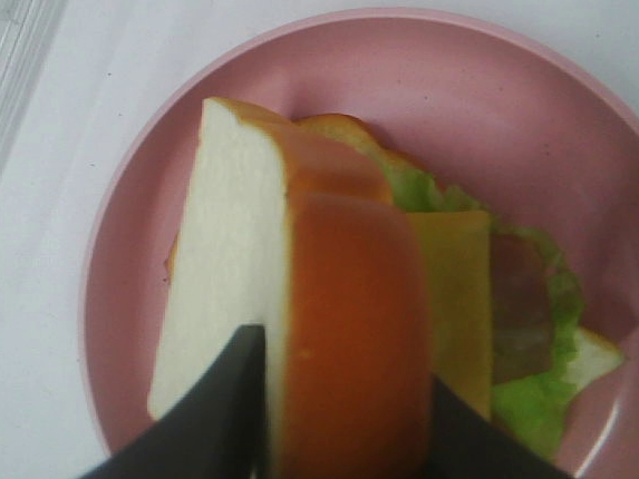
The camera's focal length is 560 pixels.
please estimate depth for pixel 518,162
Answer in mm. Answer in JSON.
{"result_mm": 185}
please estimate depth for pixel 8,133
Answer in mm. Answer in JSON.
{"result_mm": 234}
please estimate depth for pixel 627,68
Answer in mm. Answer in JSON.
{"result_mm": 182}
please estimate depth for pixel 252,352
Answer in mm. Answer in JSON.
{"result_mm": 101}
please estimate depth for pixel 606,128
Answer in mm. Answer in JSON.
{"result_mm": 163}
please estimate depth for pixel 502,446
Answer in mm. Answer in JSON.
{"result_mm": 77}
